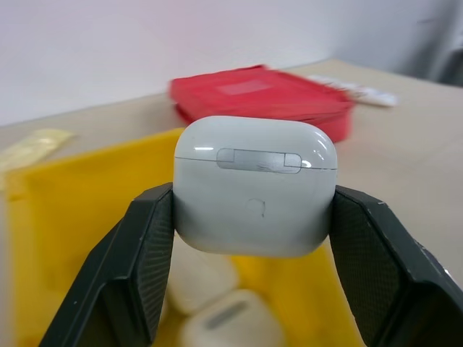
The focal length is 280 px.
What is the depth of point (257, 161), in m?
0.084
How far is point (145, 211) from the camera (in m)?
0.076
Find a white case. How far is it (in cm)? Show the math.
Location: (255, 186)
Endpoints: (173, 181), (334, 192)
Span in the image = √((334 - 173)² + (192 - 181)²) = 161 px
Physical span ≈ 5.0 cm
Distance = focal length × physical span / span in the image = 280 × 5.0 / 161 = 8.7 cm
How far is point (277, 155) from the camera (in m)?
0.084
